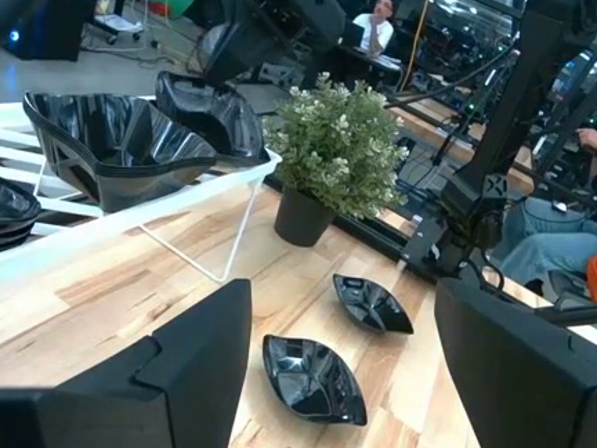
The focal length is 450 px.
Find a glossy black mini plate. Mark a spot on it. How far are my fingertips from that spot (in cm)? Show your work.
Where the fingertips would meet: at (347, 303), depth ≈ 11.0 cm
Glossy black mini plate: at (310, 376), depth ≈ 38.8 cm
Ahead = object depth - fingertip depth = 38.8 - 11.0 = 27.8 cm
Right of the fingertips ≈ -0.6 cm
Down from the fingertips ≈ 11.3 cm
Total distance = √(ahead² + right² + down²) = √(27.8² + (-0.6)² + 11.3²) = 30.0 cm
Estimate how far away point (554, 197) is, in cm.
206.8
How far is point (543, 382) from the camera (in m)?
0.066
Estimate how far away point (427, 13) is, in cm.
365.1
